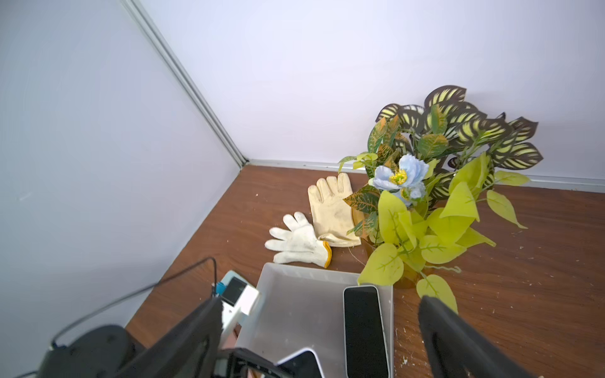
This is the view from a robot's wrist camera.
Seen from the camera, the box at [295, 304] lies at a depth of 48.4 cm.
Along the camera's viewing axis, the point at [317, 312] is 45.8 cm out.
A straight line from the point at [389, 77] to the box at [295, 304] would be 51.2 cm long.
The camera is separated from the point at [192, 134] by 73.3 cm.
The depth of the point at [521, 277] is 38.7 cm.
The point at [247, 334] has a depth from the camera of 46.2 cm.
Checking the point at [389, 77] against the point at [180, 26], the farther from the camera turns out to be the point at [180, 26].
